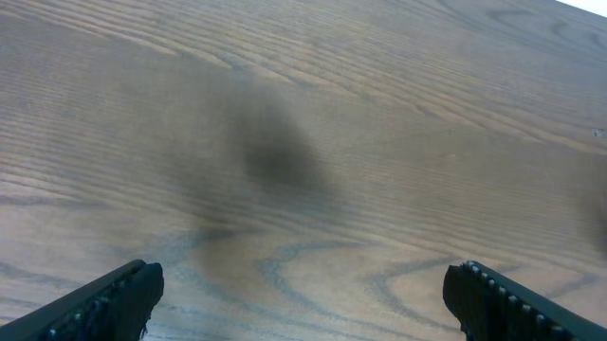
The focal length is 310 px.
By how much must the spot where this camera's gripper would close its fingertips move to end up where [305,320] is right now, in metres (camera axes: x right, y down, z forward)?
(0.001, 0.103, 0.184)

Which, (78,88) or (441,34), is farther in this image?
(441,34)

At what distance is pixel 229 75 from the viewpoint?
35.5 centimetres

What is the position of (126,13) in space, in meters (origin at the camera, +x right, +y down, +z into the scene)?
(-0.207, -0.182, 0.352)

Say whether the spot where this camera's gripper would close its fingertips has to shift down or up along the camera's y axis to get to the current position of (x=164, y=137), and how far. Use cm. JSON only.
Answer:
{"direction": "up", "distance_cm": 6.7}

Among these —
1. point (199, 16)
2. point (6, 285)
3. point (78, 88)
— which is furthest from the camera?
point (199, 16)

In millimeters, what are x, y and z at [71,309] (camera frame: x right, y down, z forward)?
(-49, 29, 64)

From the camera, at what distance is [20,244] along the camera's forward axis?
9.76 inches

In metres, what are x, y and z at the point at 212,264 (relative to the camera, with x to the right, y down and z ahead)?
(-0.084, 0.085, 0.277)

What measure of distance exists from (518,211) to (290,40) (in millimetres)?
361

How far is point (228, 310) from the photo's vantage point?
267 mm

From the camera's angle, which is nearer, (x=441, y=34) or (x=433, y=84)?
(x=433, y=84)

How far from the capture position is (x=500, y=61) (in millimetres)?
488

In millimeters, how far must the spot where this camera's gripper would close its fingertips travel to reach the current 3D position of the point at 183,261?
213

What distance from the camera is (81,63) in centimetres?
31.7

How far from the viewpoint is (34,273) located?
24.3 cm

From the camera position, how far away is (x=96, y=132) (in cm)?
29.5

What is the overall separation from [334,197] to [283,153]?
0.07m

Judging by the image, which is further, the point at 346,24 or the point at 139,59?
the point at 346,24

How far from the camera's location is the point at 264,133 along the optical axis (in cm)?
33.8

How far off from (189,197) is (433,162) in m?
0.28

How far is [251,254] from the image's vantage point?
289 millimetres

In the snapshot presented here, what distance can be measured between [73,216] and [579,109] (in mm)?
694

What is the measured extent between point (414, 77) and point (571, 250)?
0.30 m

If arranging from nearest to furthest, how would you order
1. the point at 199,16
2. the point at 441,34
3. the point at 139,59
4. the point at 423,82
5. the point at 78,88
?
the point at 78,88 < the point at 139,59 < the point at 199,16 < the point at 423,82 < the point at 441,34

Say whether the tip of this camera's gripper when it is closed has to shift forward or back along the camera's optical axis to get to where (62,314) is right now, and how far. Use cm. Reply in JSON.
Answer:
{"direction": "back", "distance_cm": 3.3}

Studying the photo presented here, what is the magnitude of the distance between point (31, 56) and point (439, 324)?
49.2 centimetres
